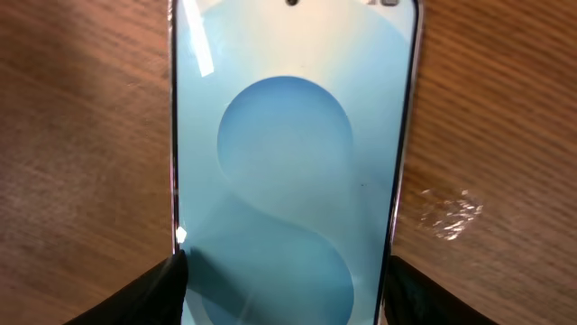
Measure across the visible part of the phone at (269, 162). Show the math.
True size ~ 7.6 cm
Edge pixels: (172, 162), (401, 162)
Size in pixels = 401 - 172 = 229 px
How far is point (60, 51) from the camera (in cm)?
9.4
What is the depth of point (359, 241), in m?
0.10
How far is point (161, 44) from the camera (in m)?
0.09
